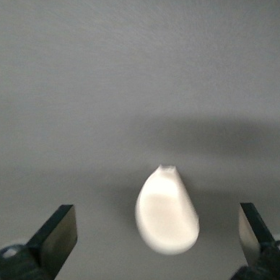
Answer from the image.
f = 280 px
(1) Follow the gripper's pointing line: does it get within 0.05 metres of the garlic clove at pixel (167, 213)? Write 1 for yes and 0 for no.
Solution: 1
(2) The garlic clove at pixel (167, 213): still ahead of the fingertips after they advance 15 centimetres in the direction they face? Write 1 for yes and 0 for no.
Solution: 0
